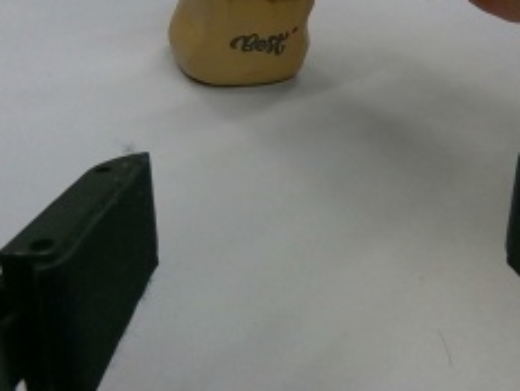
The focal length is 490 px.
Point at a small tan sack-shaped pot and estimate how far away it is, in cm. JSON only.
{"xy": [244, 7], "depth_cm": 25.0}
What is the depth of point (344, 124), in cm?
28.0
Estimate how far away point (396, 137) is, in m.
0.281
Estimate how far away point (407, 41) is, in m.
0.380
